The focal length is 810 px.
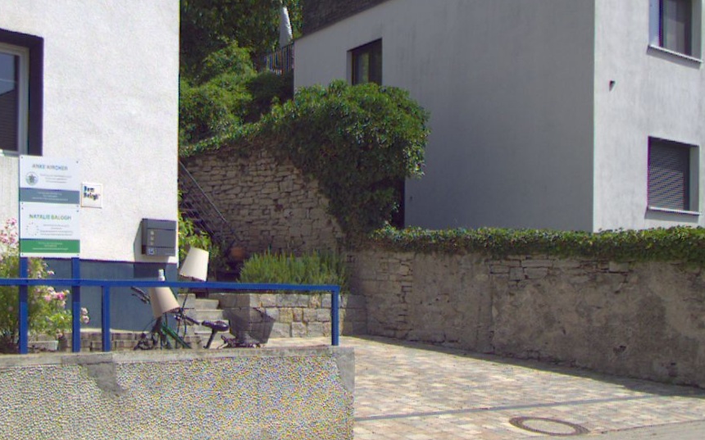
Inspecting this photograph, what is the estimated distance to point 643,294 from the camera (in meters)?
11.8

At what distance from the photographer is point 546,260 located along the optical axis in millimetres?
12661

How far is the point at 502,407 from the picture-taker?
857 centimetres

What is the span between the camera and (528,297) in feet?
41.8

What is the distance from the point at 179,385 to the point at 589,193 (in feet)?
36.2

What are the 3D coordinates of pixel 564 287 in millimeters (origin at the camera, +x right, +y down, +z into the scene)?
(3034, 961, 12455)

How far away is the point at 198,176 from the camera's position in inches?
655

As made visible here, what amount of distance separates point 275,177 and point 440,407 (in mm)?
8072

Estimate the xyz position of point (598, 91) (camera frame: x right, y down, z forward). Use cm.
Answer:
(419, -213, 1511)

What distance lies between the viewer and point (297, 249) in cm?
1373

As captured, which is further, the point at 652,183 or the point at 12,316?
the point at 652,183

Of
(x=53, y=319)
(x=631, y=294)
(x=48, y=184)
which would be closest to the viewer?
(x=48, y=184)

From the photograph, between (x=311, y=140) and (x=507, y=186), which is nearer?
(x=311, y=140)

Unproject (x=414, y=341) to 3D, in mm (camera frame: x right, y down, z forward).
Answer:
(942, 1847, 13017)

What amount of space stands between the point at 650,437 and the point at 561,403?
1.52 meters

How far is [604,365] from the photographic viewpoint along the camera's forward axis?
39.4 feet

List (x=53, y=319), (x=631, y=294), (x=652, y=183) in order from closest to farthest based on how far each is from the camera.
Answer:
(x=53, y=319) < (x=631, y=294) < (x=652, y=183)

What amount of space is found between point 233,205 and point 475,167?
4.83 meters

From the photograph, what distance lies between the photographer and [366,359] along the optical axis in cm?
1084

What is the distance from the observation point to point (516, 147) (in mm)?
15923

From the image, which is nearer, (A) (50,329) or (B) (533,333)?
(A) (50,329)

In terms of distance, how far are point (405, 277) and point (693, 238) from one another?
14.3 feet

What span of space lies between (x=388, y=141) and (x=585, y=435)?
7.69 metres
